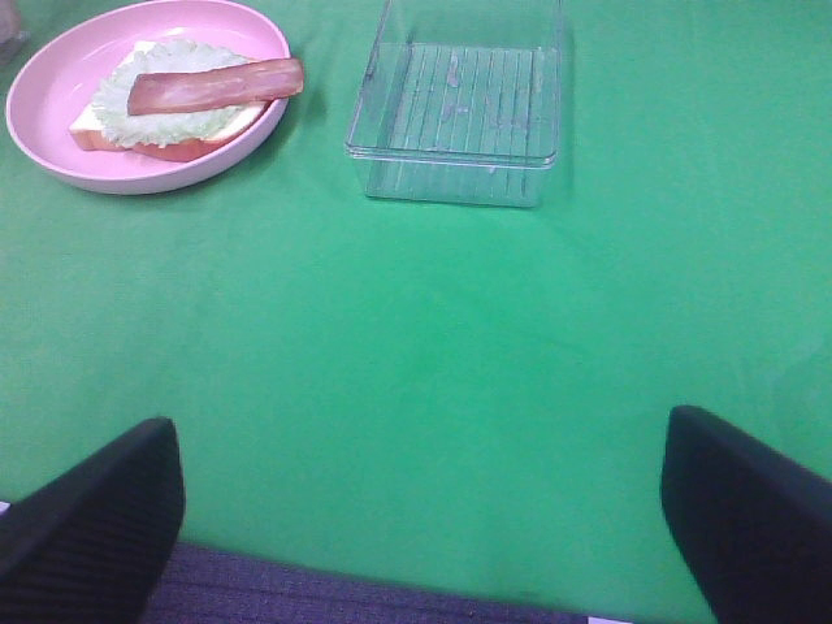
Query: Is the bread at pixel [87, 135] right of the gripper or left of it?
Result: left
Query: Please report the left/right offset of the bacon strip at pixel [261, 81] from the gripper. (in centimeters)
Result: About 9.7 cm to the left, I think.
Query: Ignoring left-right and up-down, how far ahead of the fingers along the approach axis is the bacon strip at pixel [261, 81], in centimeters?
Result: Around 36.5 cm forward.
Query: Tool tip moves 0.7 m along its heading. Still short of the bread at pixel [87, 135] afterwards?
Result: No.
